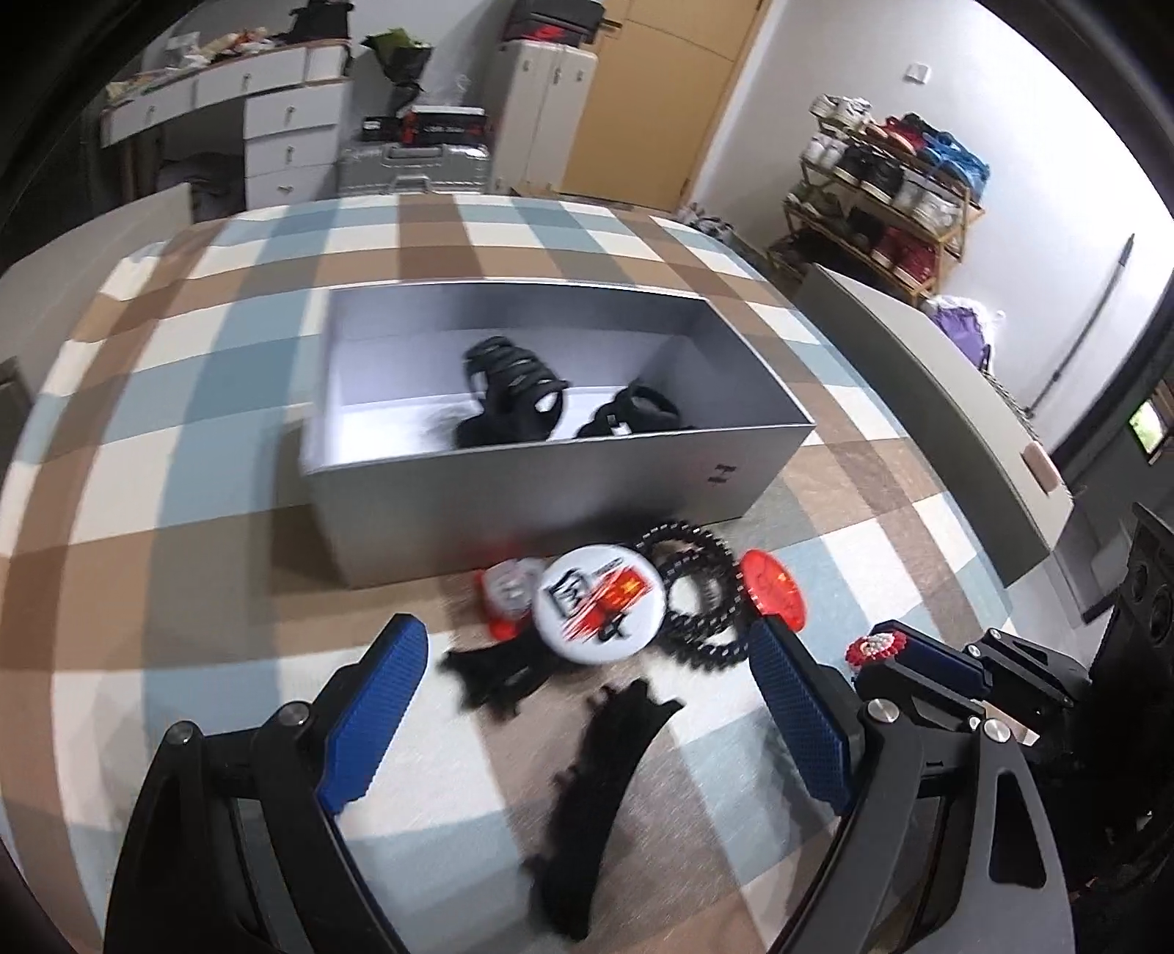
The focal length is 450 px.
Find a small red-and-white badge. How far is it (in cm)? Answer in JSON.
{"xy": [507, 591], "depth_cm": 14.5}
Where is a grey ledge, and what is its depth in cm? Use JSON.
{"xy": [954, 412], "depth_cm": 32.0}
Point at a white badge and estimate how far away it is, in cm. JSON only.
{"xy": [600, 602], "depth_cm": 14.1}
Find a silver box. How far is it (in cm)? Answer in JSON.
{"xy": [514, 507], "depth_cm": 13.7}
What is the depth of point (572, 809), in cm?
11.2
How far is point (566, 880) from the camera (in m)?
0.096
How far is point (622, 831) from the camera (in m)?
0.116
